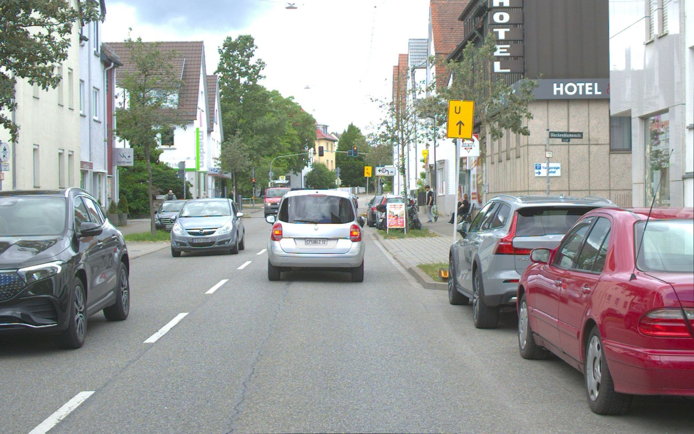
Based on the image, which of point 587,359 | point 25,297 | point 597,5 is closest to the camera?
point 587,359

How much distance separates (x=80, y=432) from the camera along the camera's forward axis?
8.01 m

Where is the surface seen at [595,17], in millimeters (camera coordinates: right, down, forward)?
(7787, -6010, 38423)

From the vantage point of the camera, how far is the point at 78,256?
12.4m

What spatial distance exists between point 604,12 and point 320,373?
98.1 ft

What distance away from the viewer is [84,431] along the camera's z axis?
8.04 metres

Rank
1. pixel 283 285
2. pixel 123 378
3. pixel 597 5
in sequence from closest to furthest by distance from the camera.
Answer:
pixel 123 378
pixel 283 285
pixel 597 5

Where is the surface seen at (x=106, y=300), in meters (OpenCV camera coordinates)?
(-2.57, 0.94, 13.31)

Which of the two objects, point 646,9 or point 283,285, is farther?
point 646,9

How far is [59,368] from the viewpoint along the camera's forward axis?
36.3 feet

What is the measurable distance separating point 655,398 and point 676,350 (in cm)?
35

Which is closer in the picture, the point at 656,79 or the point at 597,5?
the point at 656,79

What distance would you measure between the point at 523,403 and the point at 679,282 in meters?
1.84

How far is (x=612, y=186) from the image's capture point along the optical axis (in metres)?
38.5

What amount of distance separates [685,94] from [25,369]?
14334mm

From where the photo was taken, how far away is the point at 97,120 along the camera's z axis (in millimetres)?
50061

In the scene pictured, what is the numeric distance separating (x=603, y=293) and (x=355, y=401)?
6.56 ft

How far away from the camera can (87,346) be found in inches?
495

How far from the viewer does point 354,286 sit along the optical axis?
67.8 ft

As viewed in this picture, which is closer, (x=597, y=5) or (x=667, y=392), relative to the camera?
(x=667, y=392)

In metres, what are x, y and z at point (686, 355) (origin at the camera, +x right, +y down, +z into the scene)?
(2.06, 0.85, 7.45)

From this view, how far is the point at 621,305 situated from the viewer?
319 inches

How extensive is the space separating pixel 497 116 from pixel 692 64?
11.4 feet
